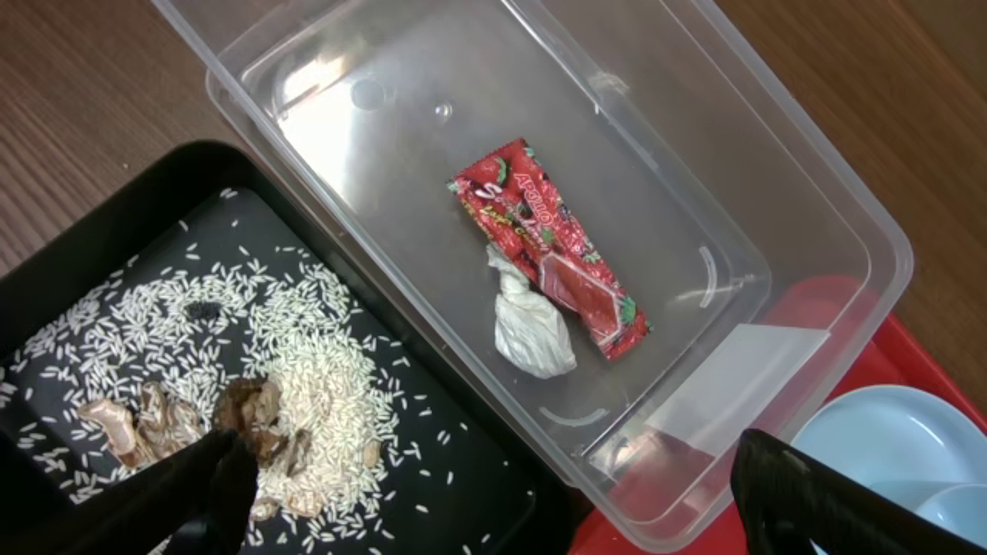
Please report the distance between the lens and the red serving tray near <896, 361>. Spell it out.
thirty-three centimetres
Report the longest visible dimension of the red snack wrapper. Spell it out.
thirteen centimetres
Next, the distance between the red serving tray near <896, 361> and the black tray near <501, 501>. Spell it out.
twenty-eight centimetres
